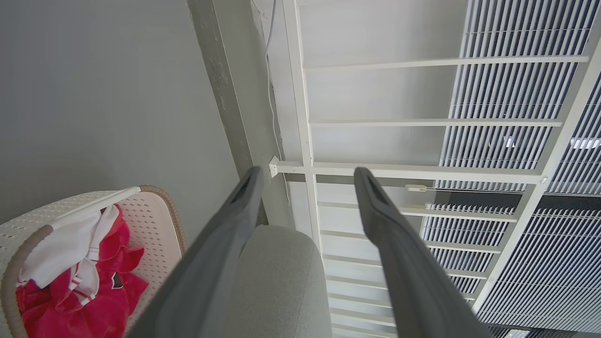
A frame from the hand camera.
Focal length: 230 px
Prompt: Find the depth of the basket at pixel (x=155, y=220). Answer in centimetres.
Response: 41.3 cm, roughly.

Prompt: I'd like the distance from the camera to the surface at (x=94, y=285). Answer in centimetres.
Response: Approximately 31.7 cm.

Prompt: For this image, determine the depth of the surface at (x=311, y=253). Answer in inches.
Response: Estimated at 27.9 in.

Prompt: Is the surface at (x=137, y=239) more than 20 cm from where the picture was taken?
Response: Yes

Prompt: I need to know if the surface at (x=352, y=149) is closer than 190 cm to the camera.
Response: Yes

